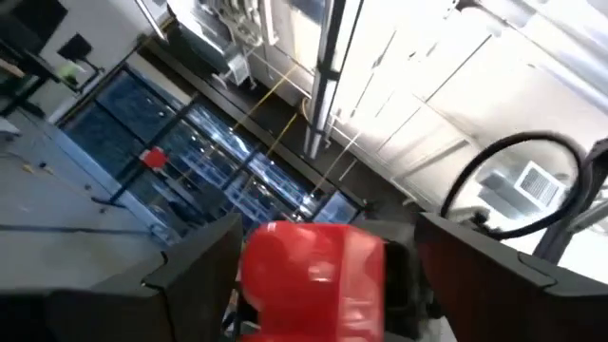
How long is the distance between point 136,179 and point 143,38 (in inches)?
90.48

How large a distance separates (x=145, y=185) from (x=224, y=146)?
4.102 feet

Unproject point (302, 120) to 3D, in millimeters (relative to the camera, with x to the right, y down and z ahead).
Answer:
(-53, -854, 4895)

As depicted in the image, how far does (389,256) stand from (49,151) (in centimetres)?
509.5

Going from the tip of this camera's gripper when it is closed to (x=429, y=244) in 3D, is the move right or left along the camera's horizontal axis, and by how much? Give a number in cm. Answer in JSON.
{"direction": "right", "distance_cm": 2.9}

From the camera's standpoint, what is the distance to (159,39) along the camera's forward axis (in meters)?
4.849

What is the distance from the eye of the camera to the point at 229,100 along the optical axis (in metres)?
4.794

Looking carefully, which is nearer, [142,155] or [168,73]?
[142,155]

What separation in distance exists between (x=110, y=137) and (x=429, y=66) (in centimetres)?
440.7

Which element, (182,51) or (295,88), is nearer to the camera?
(295,88)

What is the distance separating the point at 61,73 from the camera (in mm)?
3218

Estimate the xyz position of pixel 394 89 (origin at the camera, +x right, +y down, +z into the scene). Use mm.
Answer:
(901, -855, 3117)

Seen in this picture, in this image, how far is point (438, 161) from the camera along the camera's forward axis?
11.892 ft

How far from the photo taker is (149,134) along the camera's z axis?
4595 millimetres

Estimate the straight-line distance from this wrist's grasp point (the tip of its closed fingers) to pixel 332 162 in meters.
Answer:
4.708

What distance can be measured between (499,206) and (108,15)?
532.3cm

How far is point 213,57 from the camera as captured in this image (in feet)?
14.889

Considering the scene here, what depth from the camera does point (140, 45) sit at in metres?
4.855

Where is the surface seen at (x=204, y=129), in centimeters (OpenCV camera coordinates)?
(-154.8, -67.9, 470.5)

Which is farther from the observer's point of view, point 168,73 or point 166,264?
point 168,73

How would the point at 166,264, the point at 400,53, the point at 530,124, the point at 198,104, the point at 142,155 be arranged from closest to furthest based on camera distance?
the point at 166,264, the point at 530,124, the point at 400,53, the point at 142,155, the point at 198,104

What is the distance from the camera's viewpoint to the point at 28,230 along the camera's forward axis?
7.786 feet

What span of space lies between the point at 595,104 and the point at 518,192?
1164mm

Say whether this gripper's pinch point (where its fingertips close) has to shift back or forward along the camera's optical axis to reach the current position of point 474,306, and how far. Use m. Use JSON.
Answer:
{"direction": "back", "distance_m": 0.033}

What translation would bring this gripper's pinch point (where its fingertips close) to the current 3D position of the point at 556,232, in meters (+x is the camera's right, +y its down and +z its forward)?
(0.486, 0.096, 0.493)

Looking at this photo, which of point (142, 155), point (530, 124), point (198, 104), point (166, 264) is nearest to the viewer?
point (166, 264)

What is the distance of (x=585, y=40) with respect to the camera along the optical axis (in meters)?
1.302
